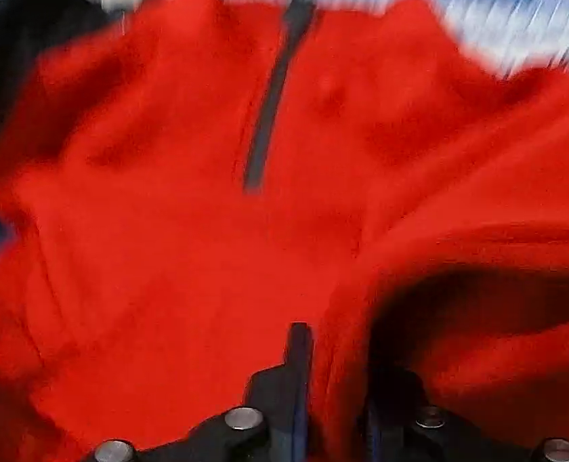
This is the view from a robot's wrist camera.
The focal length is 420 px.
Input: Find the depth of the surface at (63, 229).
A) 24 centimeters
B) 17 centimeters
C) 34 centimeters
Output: A) 24 centimeters
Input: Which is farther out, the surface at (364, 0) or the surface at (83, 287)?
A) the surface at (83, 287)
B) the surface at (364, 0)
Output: B) the surface at (364, 0)
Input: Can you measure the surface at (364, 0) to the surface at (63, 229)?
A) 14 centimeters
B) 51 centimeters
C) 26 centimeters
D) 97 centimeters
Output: C) 26 centimeters
